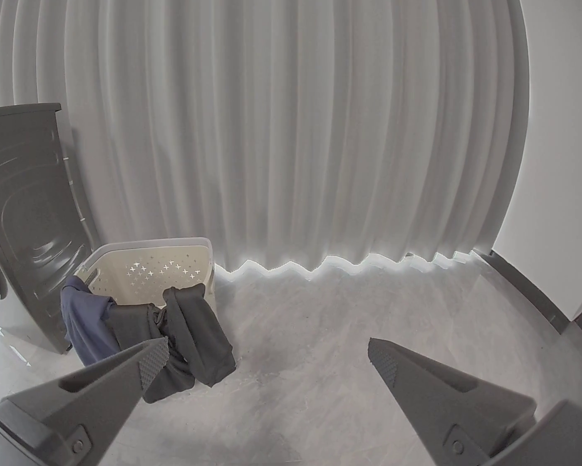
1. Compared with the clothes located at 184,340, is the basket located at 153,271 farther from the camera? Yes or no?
Yes
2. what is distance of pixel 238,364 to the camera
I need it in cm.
From where the picture was taken, pixel 238,364 is about 61.5 cm away.
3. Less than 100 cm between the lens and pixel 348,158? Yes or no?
Yes
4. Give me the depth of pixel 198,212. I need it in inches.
Relative to the camera, pixel 198,212 sits at a depth of 34.4 in.
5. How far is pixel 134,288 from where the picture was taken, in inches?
The camera sees pixel 134,288 at a depth of 24.5 in.
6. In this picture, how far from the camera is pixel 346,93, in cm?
Measured from the camera, pixel 346,93 is 73.2 cm away.
